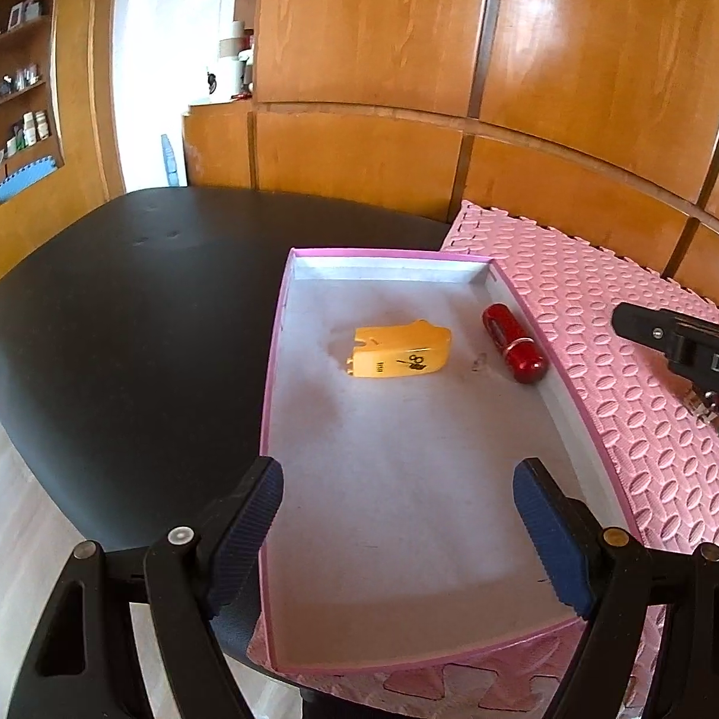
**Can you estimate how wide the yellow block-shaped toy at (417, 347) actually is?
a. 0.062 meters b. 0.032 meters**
b

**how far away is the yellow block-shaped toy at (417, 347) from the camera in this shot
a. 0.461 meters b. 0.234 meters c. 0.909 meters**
b

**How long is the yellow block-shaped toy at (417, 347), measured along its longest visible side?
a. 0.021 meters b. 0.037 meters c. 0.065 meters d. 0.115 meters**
c

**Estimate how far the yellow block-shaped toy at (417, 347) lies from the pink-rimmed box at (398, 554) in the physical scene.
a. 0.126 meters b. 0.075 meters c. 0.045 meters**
a

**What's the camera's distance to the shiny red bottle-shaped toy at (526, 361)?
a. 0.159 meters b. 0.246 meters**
b

